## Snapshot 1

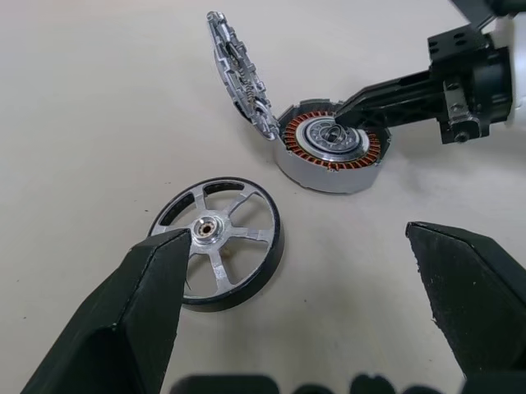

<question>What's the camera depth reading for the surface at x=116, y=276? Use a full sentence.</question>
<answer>From where the picture was taken, the surface at x=116, y=276 is about 0.070 m away.</answer>
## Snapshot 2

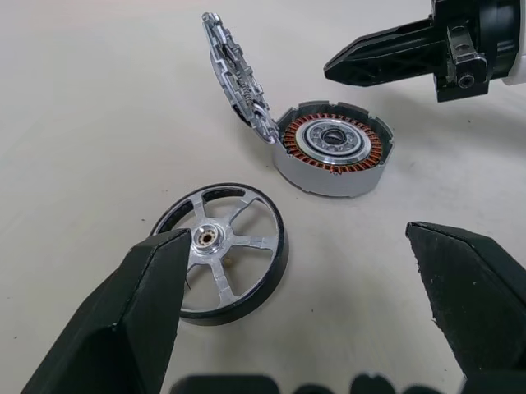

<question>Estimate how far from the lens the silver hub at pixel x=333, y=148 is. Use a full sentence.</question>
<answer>The scene depth at the silver hub at pixel x=333, y=148 is 0.230 m.</answer>
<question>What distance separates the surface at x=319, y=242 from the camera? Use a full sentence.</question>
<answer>Along the camera's viewing axis, the surface at x=319, y=242 is 0.209 m out.</answer>
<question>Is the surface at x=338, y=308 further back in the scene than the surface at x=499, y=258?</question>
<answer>Yes</answer>
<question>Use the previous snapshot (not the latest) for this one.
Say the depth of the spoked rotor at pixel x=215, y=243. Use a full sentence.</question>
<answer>The z-distance from the camera to the spoked rotor at pixel x=215, y=243 is 0.176 m.</answer>
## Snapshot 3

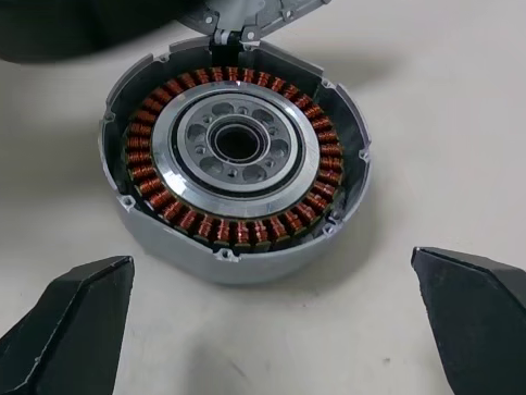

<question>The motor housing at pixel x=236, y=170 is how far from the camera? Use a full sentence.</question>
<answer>From the viewpoint of this photo, the motor housing at pixel x=236, y=170 is 0.149 m away.</answer>
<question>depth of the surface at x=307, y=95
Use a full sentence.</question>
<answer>The camera sees the surface at x=307, y=95 at a depth of 0.181 m.</answer>
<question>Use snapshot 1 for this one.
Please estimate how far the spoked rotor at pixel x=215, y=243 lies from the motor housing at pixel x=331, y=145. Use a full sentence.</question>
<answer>The spoked rotor at pixel x=215, y=243 and the motor housing at pixel x=331, y=145 are 0.110 m apart.</answer>
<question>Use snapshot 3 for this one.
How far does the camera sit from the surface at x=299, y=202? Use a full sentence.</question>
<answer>As far as I can tell, the surface at x=299, y=202 is 0.149 m from the camera.</answer>
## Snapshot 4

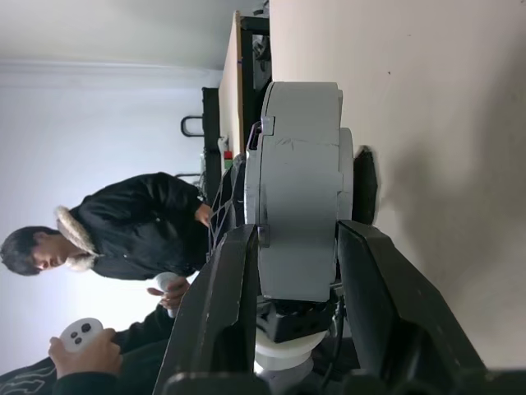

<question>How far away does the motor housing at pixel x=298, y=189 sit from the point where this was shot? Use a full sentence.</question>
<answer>The picture puts the motor housing at pixel x=298, y=189 at a depth of 0.099 m.</answer>
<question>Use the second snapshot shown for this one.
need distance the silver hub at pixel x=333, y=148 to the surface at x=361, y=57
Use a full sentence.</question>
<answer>The segment joining the silver hub at pixel x=333, y=148 and the surface at x=361, y=57 has a length of 0.061 m.</answer>
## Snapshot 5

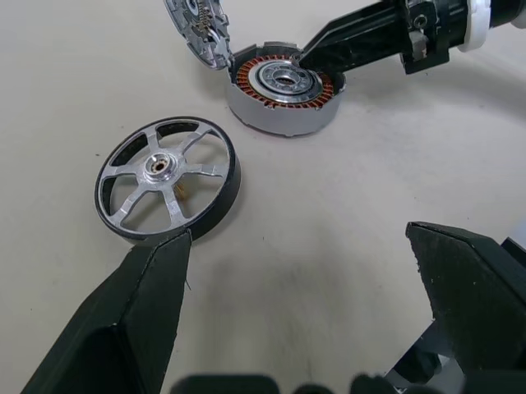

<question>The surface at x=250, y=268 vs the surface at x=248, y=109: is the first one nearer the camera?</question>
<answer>Yes</answer>
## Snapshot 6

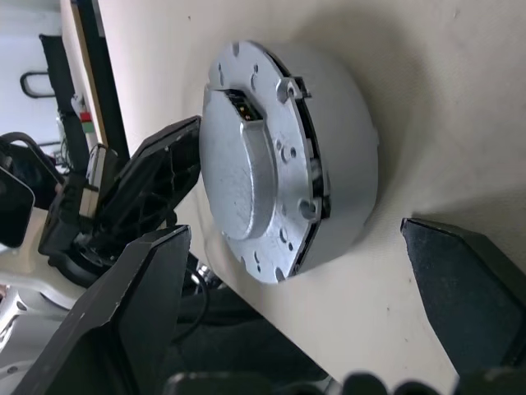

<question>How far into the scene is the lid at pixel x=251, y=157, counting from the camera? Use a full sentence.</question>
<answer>From the viewpoint of this photo, the lid at pixel x=251, y=157 is 0.105 m away.</answer>
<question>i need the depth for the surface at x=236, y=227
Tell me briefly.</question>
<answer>The surface at x=236, y=227 sits 0.129 m from the camera.</answer>
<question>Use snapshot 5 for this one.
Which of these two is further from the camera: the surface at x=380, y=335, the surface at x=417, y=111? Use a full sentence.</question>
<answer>Out of the surface at x=380, y=335 and the surface at x=417, y=111, the one further from the camera is the surface at x=417, y=111.</answer>
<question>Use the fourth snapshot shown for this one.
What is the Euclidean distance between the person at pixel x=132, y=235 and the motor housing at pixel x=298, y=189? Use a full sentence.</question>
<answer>The direct distance between the person at pixel x=132, y=235 and the motor housing at pixel x=298, y=189 works out to 1.121 m.</answer>
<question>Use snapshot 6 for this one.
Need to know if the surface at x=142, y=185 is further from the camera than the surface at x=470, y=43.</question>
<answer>Yes</answer>
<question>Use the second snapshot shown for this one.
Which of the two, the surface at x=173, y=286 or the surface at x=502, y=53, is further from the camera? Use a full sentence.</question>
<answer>Ranking the surface at x=173, y=286 and the surface at x=502, y=53 by depth, the farther comes out as the surface at x=502, y=53.</answer>
